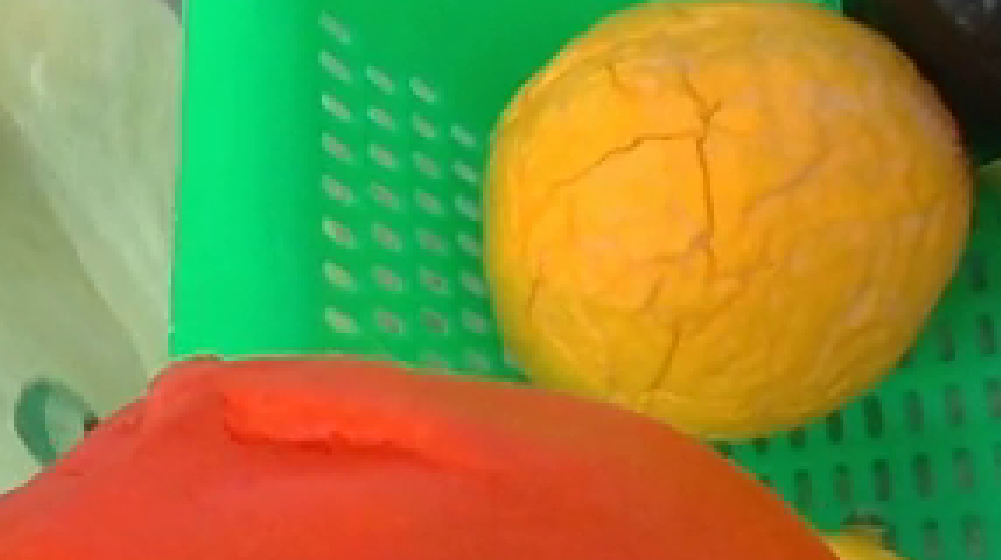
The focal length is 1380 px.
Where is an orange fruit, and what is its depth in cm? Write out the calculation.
Pixel: (729, 190)
Endpoints: (488, 217), (967, 217)
Size in the image = 967 - 488 = 479 px
Physical size: about 7.1 cm
Depth = focal length * physical size / size in the image = 1380 * 7.1 / 479 = 20.5 cm
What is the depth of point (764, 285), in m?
0.19
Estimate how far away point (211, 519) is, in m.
0.07
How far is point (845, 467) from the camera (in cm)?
24.0
